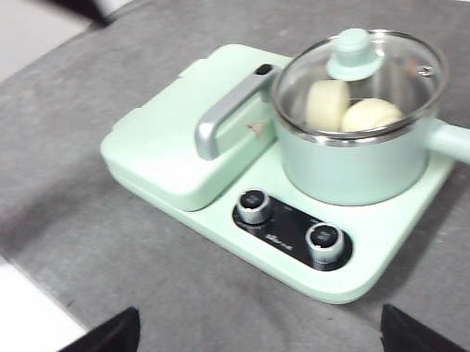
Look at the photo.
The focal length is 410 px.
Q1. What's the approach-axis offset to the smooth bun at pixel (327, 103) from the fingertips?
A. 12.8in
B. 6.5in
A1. A. 12.8in

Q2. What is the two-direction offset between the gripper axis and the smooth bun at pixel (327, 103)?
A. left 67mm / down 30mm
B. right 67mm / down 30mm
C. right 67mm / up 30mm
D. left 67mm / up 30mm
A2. C. right 67mm / up 30mm

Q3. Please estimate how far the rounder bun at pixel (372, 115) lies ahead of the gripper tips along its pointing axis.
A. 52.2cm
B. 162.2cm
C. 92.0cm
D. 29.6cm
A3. D. 29.6cm

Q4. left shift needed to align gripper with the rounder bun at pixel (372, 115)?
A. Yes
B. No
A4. B. No

